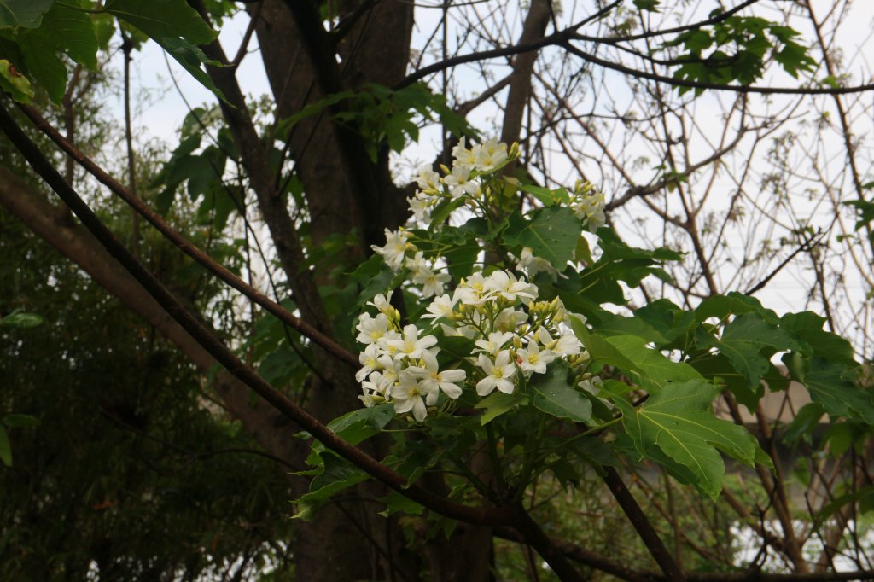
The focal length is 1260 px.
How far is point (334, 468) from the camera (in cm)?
92.6
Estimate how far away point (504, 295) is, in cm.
92.4
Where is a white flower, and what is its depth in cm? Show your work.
Position in the image: (438, 377)
Edges: (410, 366), (461, 392)
Apparent span = sqrt((461 - 410)^2 + (392 - 366)^2) = 57 px
Actual span: about 4.0 cm
Distance = focal length * actual span / apparent span = 1260 * 4.0 / 57 = 88.4 cm
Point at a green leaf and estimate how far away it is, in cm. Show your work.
Position in the image: (688, 433)
Edges: (616, 399), (753, 464)
Apparent span = sqrt((753 - 616)^2 + (464 - 399)^2) = 152 px
Actual span: about 10.4 cm
Distance = focal length * actual span / apparent span = 1260 * 10.4 / 152 = 86.2 cm
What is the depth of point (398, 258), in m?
1.092
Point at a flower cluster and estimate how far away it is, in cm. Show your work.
Position in the image: (472, 301)
Edges: (416, 420), (516, 144)
Apparent span = sqrt((516 - 416)^2 + (420 - 144)^2) = 294 px
Actual span: about 21.7 cm
Distance = focal length * actual span / apparent span = 1260 * 21.7 / 294 = 93.0 cm
